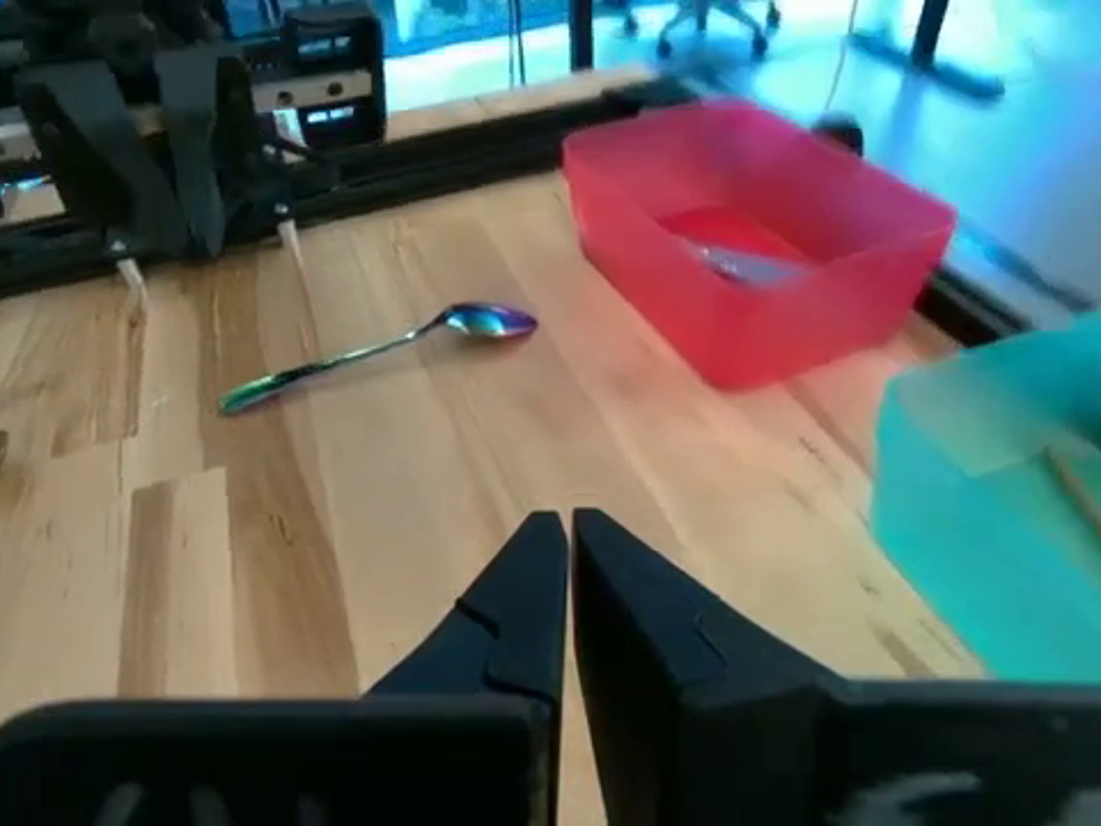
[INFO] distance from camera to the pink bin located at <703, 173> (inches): 18.8
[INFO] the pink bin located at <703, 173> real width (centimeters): 20.0
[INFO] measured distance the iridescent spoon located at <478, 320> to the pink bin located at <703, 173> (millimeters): 192
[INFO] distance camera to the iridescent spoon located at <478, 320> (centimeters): 40.1
